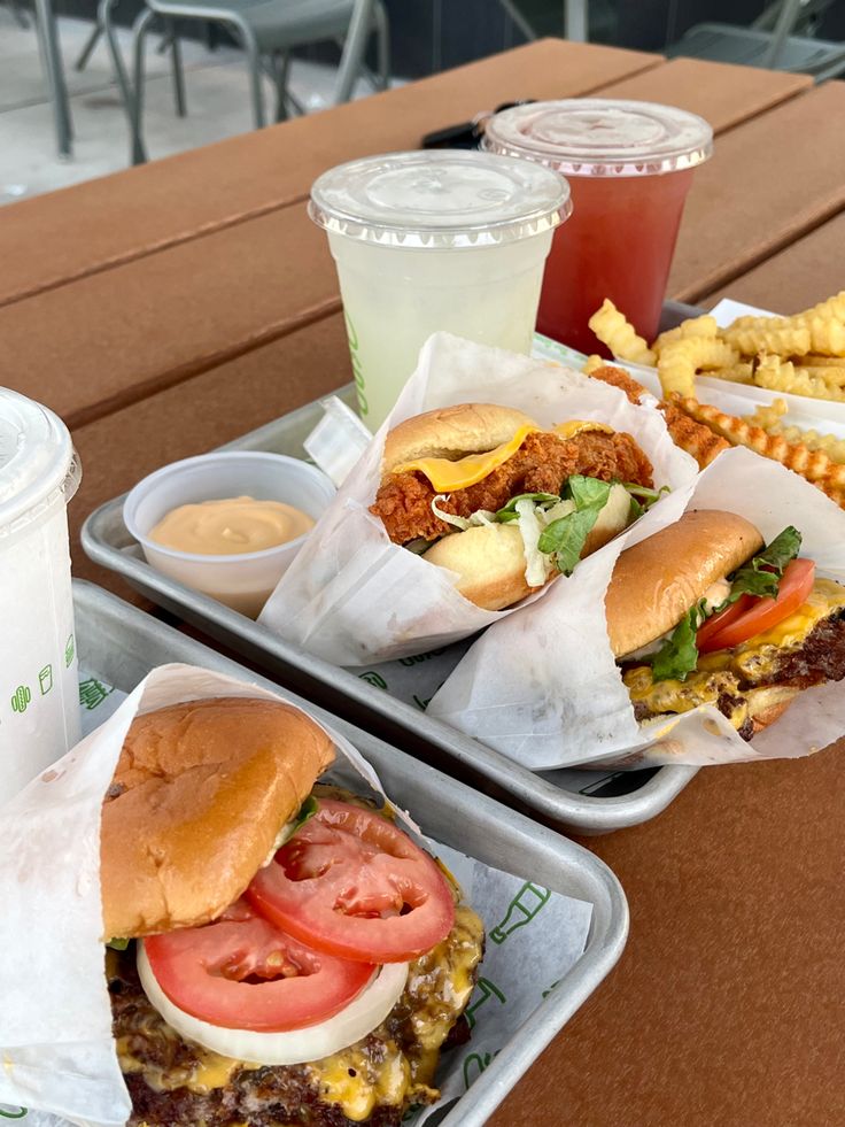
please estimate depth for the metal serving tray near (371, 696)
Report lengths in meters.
0.544 meters.
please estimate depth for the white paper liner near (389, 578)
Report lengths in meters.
0.580 meters.
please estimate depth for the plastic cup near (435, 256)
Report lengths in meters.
0.636 meters.
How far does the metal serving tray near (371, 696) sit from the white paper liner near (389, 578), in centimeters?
5.2 centimeters.
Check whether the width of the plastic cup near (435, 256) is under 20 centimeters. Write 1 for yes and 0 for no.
1
